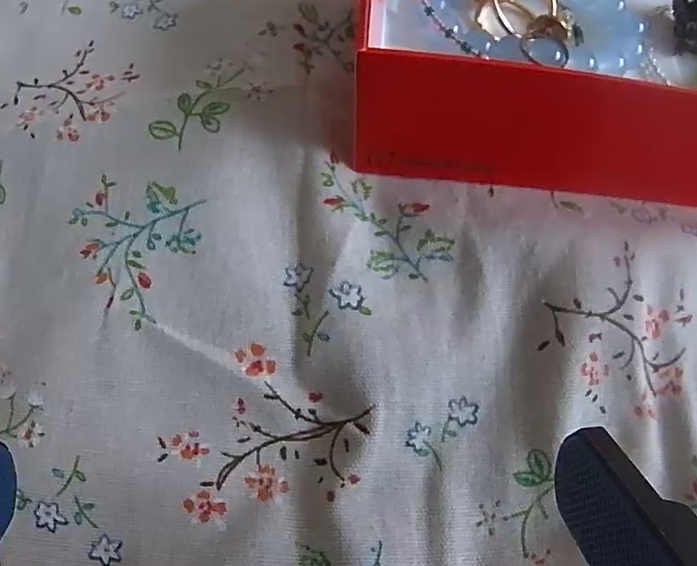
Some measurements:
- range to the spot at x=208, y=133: 21.1 centimeters
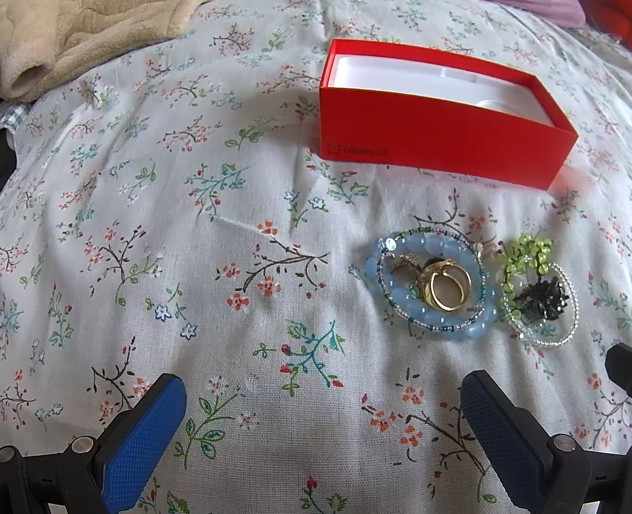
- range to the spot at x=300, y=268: 17.2 centimeters
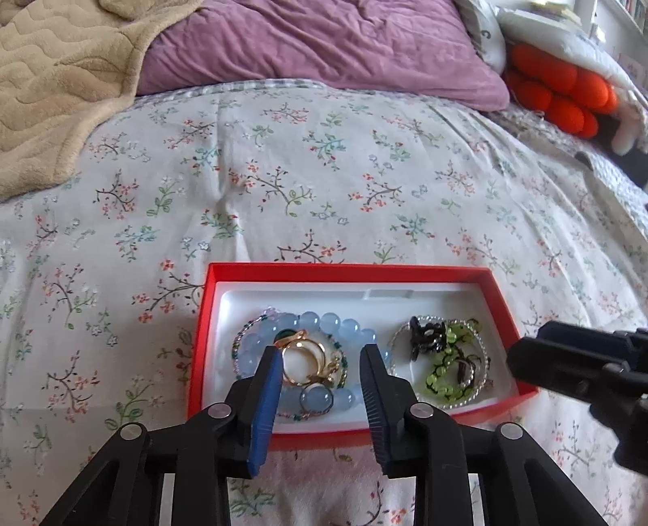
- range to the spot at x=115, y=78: 32.4 centimeters
